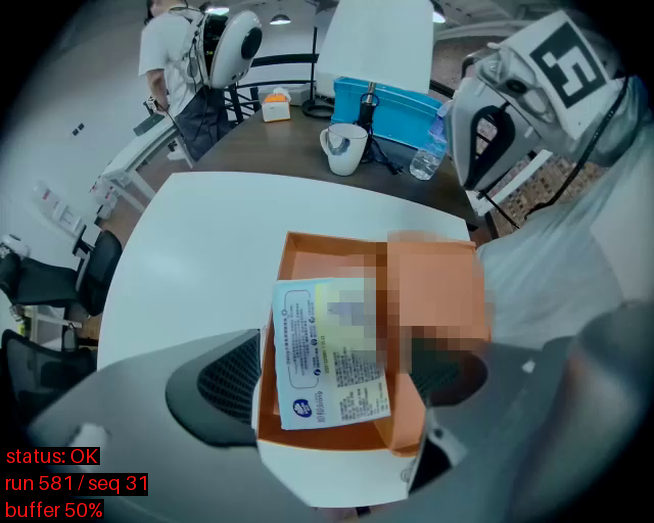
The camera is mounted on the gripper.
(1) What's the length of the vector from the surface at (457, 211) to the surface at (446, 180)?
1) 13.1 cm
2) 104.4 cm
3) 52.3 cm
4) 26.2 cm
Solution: 1
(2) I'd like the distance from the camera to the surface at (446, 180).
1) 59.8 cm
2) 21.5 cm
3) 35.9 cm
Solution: 3
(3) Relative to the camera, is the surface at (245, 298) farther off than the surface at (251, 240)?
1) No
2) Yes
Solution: 1
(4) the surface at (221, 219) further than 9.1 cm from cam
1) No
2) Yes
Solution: 2
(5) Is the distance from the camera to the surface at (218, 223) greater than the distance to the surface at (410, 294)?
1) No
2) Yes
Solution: 2
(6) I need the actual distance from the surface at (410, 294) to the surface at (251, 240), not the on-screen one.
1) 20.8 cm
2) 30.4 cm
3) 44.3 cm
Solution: 1
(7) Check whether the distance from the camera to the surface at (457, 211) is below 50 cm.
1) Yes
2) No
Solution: 1
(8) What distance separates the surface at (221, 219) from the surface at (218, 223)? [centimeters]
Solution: 0.9 cm
